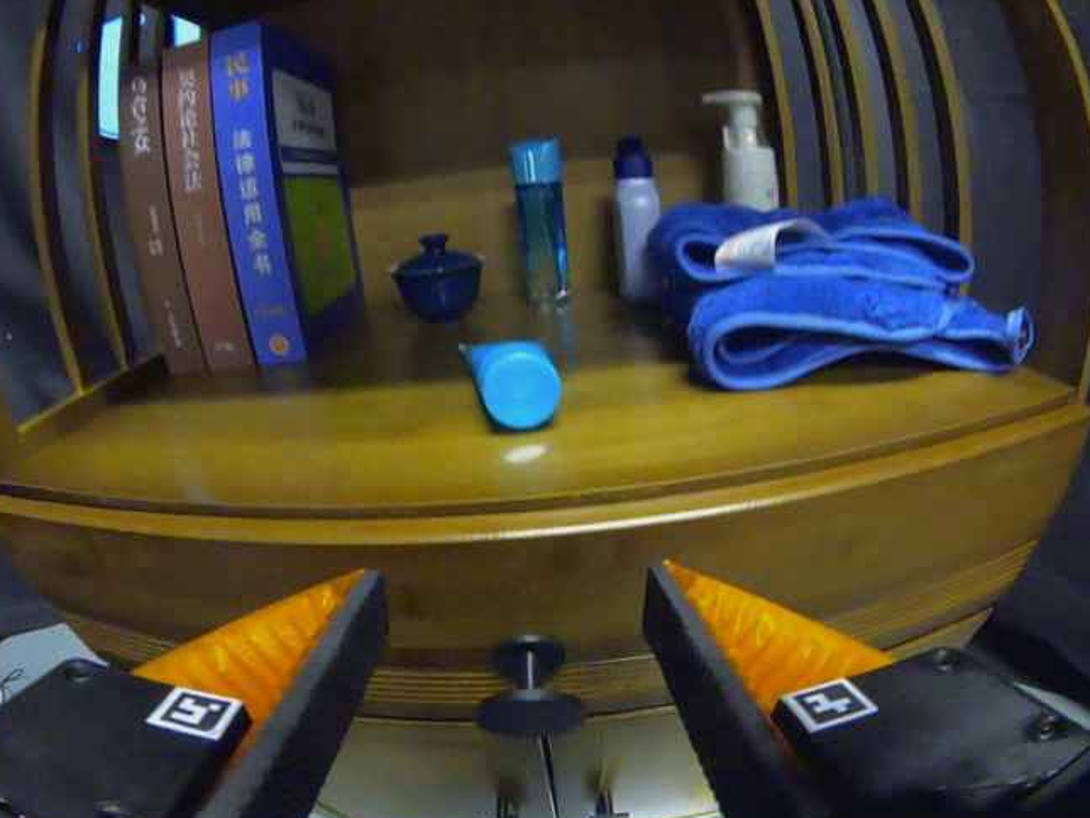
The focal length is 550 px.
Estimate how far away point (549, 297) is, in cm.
42.3
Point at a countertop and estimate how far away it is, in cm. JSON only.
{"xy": [364, 447], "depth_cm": 21.5}
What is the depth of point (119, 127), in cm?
28.8
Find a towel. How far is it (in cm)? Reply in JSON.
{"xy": [838, 295], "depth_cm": 20.6}
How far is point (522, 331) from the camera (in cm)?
36.2
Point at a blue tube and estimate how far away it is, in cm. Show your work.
Position in the image: (513, 383)
Edges: (477, 395), (557, 372)
Apparent size = sqrt((557 - 477)^2 + (395 - 372)^2) = 83 px
True size: about 3.2 cm
Depth = focal length * true size / apparent size = 550 * 3.2 / 83 = 21.2 cm
